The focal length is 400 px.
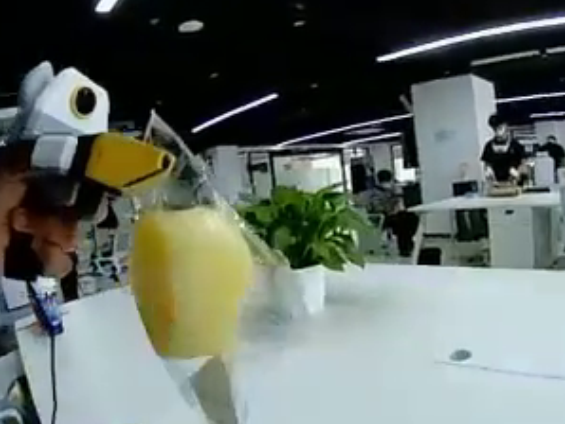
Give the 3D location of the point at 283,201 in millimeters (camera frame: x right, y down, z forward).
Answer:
(2, -24, 902)

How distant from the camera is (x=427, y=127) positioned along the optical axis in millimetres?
5660

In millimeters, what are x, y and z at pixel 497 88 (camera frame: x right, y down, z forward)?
(3427, -2184, 5723)

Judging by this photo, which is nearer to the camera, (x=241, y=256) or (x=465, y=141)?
(x=241, y=256)

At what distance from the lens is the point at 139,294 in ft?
0.625

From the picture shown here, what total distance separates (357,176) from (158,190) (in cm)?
566.8

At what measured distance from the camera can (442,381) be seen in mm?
518

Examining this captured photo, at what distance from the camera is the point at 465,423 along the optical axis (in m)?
0.404

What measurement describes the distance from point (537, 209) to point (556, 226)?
36.3 cm

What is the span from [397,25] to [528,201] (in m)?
2.181

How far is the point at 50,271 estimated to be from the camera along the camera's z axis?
0.908 feet

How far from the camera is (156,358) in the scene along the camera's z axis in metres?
0.829

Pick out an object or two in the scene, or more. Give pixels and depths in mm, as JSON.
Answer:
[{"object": "yellow silicone block", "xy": [192, 281], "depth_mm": 180}]

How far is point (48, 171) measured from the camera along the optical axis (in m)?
0.224

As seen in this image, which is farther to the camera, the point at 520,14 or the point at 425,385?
the point at 520,14

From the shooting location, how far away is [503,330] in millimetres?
639

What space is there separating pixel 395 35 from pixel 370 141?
7.763 ft

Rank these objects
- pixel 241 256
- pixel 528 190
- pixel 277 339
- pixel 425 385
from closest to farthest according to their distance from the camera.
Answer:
pixel 241 256 → pixel 425 385 → pixel 277 339 → pixel 528 190
